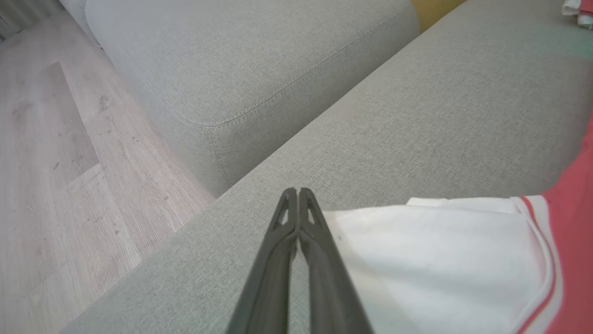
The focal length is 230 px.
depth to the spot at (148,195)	0.665 meters.
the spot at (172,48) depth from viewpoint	0.400 meters.
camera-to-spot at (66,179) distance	0.751 meters.
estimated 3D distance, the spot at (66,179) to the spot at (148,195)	0.375 meters.
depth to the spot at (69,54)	1.320 meters.
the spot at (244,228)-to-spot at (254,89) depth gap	0.141 meters.
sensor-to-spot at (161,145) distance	0.767 meters.
